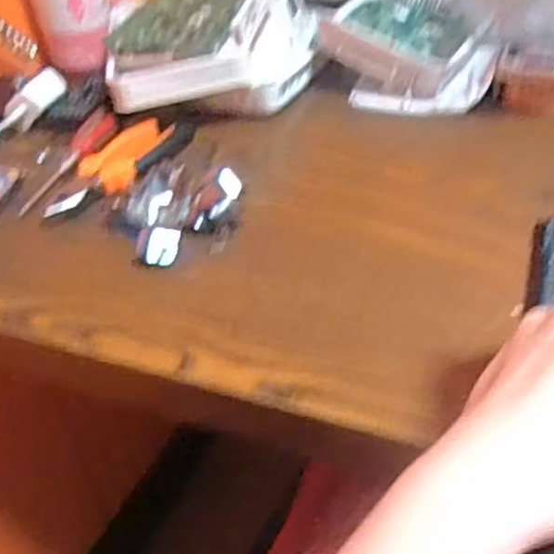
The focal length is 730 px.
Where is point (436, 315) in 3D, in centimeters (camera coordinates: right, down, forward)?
(9.2, 2.3, 42.1)

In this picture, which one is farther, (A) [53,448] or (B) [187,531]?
(B) [187,531]

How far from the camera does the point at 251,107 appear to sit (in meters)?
0.625

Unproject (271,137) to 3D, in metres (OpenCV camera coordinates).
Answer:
(-0.004, -0.115, 0.609)

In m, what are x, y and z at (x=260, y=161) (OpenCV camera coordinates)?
(-0.013, -0.091, 0.578)

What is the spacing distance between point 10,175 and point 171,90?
14.2cm

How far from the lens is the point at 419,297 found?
17.20 inches

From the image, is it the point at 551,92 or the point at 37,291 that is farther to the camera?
the point at 551,92

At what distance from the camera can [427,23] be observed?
70.6 centimetres

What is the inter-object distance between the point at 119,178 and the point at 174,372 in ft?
0.675

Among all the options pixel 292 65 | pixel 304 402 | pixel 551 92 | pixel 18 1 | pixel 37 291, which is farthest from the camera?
pixel 18 1

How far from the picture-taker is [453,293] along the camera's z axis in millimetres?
432

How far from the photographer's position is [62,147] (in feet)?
2.002

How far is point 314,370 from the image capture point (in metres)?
0.402

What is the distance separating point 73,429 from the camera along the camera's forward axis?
988 mm

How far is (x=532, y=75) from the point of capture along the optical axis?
58.4 centimetres

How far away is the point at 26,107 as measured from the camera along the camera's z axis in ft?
2.080

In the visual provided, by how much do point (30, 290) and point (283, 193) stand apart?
187 mm

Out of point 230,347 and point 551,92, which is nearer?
point 230,347

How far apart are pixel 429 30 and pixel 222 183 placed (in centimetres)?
29.1

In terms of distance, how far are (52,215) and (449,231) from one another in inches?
10.89

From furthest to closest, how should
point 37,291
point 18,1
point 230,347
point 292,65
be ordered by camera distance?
1. point 18,1
2. point 292,65
3. point 37,291
4. point 230,347

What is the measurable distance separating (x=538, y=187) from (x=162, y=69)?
30.5 centimetres
